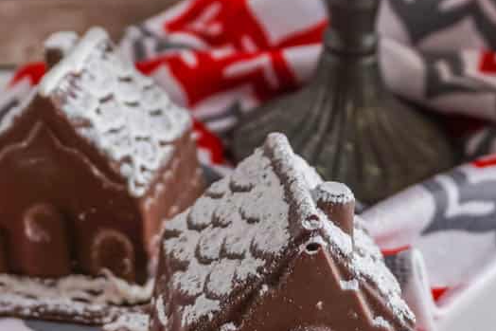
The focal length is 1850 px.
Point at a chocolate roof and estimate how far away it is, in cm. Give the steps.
Pixel: (265, 241)
Edge pixels: (163, 248), (365, 231)
Apparent span = sqrt((365 - 163)^2 + (248 - 231)^2) = 203 px
Real span: about 4.7 cm
Distance from the camera = focal length * real span / apparent span = 1850 * 4.7 / 203 = 42.8 cm
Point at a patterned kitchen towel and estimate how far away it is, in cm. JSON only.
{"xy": [429, 67], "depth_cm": 62.3}
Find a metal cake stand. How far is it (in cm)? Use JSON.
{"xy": [348, 54], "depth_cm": 58.8}
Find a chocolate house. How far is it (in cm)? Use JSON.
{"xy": [276, 326], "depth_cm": 41.7}
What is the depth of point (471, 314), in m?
0.514
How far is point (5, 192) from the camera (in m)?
0.493
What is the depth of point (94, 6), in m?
0.708
